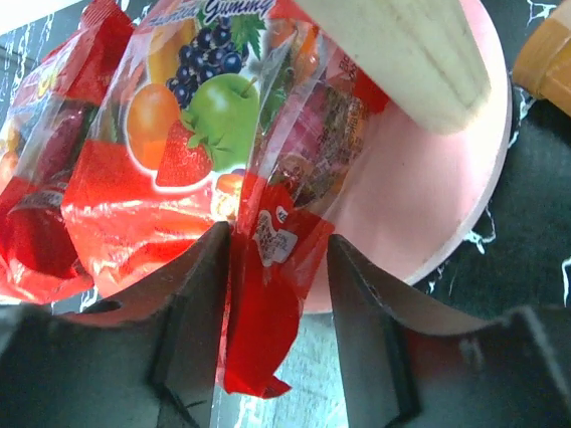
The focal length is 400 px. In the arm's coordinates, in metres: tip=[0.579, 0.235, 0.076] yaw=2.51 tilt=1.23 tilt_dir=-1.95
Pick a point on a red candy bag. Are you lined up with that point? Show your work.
Red candy bag: at (23, 252)
Going straight down, the gripper lands at: (278, 242)
Offset right in the picture ≈ -0.130 m
Offset up in the picture ≈ 0.002 m
Picture right, in the arm's axes = (cos(yaw), sin(yaw)) = (cos(2.51), sin(2.51)) = (-0.807, 0.590)
Picture up, in the arm's axes = (-sin(yaw), cos(yaw)) = (-0.590, -0.807)
Move = offset right · picture right + offset up · picture up = -0.130 · (-0.807, 0.590) + 0.002 · (-0.590, -0.807) = (0.104, -0.078) m
Target = tip + move = (0.579, 0.235) + (0.104, -0.078) = (0.683, 0.157) m
Length of the move = √(0.104² + (-0.078)²) = 0.130 m
Lined up (within 0.02 m)? 0.130 ≥ 0.02, so no
